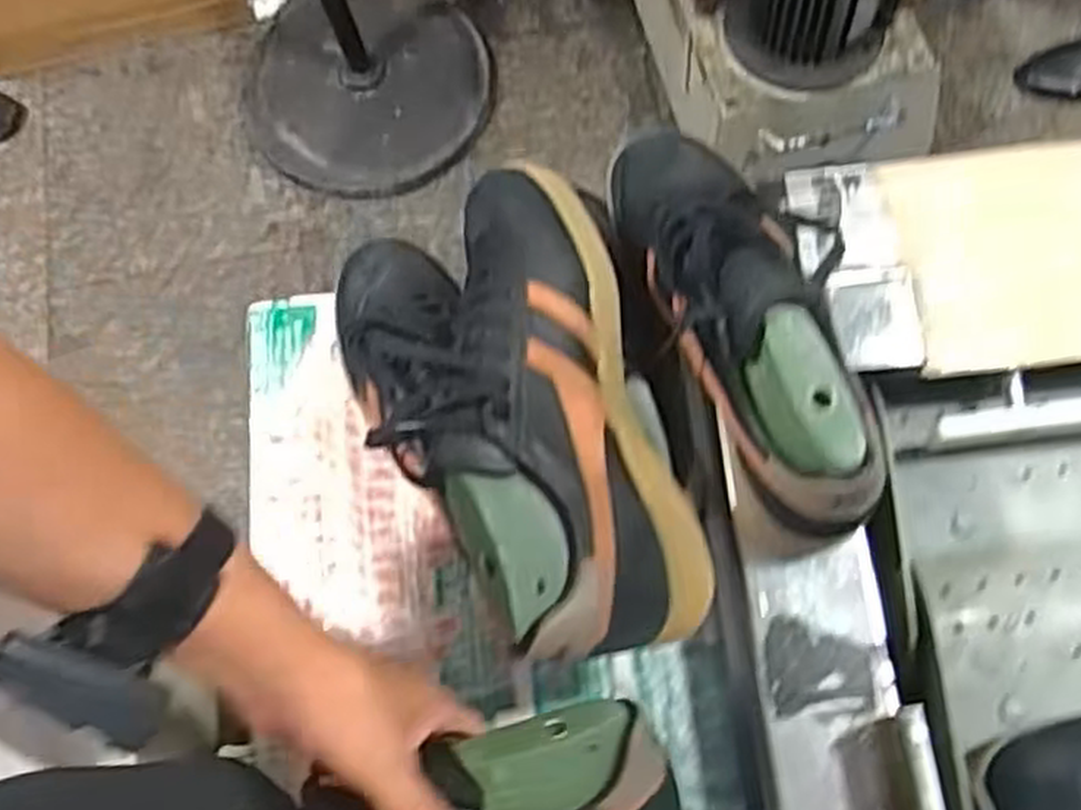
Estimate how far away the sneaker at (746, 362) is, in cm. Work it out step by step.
Opposite edges: (643, 131), (863, 526)
Actual size parallel to the image plane ≈ 27.2 cm
Size in pixels = √((863 - 643)² + (526 - 131)²) = 452 px
Focal length ≈ 980 px
Depth = focal length · actual size / size in pixels = 980 · 27.2 / 452 = 59.0 cm
